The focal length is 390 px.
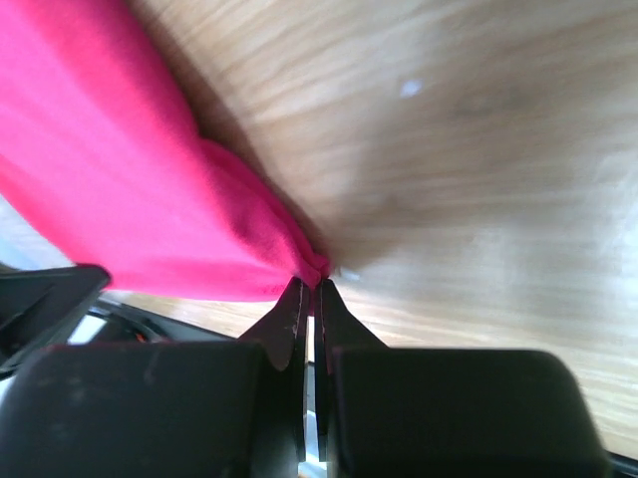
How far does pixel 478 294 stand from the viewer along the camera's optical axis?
116 mm

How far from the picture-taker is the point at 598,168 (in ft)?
0.231

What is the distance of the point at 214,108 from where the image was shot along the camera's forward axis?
0.112 metres

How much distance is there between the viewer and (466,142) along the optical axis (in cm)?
8.0

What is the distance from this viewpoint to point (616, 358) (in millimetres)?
106

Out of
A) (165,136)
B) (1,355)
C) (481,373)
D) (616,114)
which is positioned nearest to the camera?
(481,373)

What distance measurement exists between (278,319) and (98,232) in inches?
6.72

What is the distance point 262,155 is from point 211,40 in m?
0.035

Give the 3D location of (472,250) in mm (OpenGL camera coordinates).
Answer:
(40, -3, -103)

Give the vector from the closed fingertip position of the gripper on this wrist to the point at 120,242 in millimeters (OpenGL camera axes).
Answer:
(-110, 16, -69)

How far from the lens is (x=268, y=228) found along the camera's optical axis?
130 mm

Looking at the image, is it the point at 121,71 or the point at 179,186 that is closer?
the point at 121,71

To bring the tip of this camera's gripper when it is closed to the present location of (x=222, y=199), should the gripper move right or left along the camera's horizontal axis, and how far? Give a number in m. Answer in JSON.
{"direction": "left", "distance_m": 0.029}

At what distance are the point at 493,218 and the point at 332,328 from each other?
1.81 inches

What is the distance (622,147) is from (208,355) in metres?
0.074

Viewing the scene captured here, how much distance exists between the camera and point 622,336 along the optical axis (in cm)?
9.8

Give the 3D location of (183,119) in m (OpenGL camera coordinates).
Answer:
(-0.041, 0.035, -0.115)

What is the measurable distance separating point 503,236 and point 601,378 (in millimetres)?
62

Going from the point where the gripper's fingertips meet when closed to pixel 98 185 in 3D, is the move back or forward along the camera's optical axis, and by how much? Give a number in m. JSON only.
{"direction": "forward", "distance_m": 0.024}

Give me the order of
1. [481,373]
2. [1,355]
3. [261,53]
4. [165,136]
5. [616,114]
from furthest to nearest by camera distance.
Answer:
[1,355] > [165,136] > [261,53] > [616,114] > [481,373]

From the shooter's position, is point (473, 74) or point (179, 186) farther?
point (179, 186)

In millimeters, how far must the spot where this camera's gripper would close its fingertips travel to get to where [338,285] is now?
12

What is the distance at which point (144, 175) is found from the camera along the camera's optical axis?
14.1 cm

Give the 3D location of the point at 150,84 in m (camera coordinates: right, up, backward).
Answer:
(-0.048, 0.043, -0.108)

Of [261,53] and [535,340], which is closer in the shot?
[261,53]

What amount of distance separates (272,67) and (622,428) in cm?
15.9

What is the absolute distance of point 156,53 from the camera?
10.6 centimetres
